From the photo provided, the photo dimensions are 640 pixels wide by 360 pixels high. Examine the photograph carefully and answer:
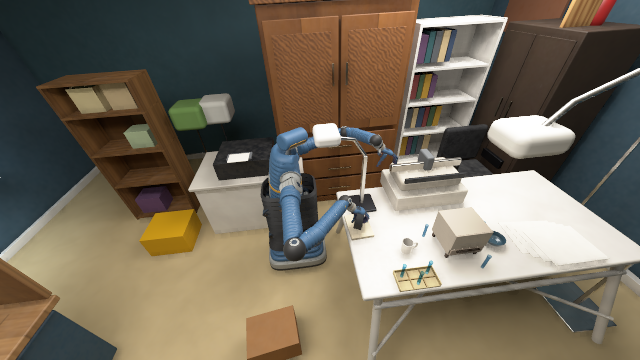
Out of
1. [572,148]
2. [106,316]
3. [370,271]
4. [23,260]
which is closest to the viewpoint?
[370,271]

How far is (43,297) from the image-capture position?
1379 mm

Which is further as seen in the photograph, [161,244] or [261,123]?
[261,123]

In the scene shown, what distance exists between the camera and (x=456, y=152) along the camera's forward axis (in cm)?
270.6

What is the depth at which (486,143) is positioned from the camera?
2650mm

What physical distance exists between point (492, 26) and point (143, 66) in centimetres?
400.6

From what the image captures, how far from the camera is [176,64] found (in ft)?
10.347

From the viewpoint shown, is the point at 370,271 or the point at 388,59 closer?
the point at 370,271

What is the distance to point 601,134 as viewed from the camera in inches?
85.09

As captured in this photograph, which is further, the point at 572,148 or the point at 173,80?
the point at 173,80

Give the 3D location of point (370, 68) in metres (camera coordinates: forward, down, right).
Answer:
(2.107, -0.982, 0.445)

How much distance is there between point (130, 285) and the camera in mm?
2269

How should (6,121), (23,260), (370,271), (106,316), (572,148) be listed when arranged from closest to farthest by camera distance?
(370,271) < (106,316) < (572,148) < (23,260) < (6,121)

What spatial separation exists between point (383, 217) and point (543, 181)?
4.774 ft

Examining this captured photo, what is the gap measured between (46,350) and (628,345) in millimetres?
3820

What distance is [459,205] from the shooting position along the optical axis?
184.5 cm

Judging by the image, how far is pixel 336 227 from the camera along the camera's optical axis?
2.707m

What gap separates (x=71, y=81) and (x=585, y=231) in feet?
13.438

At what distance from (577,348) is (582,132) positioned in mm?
1804

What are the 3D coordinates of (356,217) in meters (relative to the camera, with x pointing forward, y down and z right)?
(1.661, 0.260, 0.253)

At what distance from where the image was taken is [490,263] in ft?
4.772

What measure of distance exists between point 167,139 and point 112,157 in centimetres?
72.3

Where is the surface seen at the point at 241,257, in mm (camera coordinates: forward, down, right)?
(2455, 795, -806)
